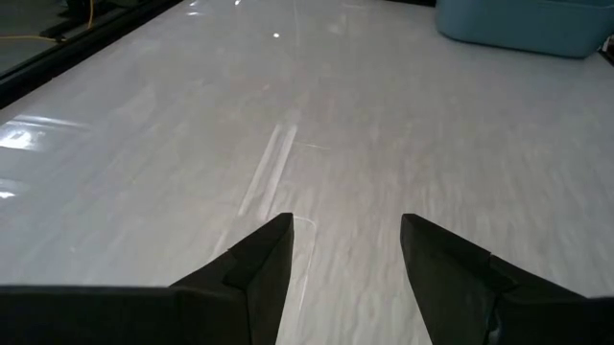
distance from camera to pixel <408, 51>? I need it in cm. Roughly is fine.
47 cm
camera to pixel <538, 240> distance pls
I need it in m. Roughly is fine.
0.24 m
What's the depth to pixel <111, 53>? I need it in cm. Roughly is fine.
41 cm
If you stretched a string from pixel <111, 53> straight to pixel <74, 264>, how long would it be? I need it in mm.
320 mm
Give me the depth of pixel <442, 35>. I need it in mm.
516 mm
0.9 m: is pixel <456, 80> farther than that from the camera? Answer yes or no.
no
